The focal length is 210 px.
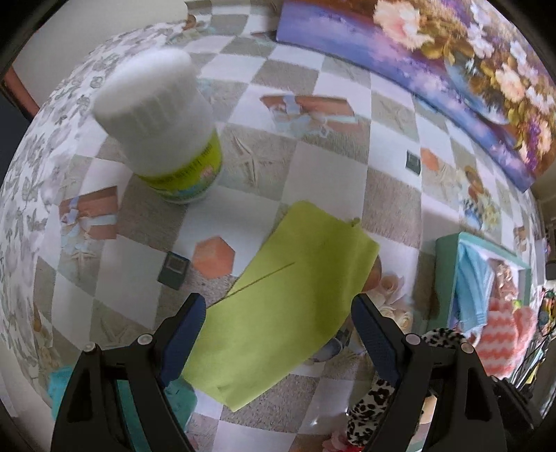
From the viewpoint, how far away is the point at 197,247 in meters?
0.147

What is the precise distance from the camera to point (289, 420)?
0.127m

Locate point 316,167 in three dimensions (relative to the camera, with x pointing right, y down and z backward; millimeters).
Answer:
(32, -59, -168)

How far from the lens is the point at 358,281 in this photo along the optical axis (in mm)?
152

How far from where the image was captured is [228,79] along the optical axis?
0.590 feet

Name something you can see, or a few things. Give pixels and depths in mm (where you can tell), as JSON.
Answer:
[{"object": "scrunchie", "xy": [375, 400]}, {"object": "white-capped bottle", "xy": [163, 125], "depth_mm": 71}, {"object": "teal box", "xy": [174, 410]}, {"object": "lime-green cloth", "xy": [288, 306], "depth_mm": 145}]

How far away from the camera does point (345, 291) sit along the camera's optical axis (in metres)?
0.149

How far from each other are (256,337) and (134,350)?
9.2 cm

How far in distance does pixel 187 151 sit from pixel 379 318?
4.87 inches

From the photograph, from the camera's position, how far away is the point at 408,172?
178mm

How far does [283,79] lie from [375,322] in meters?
0.238

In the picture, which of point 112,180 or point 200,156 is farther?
point 112,180

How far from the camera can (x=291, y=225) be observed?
0.511 ft

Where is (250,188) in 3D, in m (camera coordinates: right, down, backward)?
(-0.020, -0.039, -0.159)

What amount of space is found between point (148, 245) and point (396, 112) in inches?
11.58

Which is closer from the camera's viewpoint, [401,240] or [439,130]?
[401,240]

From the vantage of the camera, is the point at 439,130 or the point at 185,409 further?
the point at 439,130

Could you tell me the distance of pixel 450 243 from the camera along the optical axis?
0.471ft
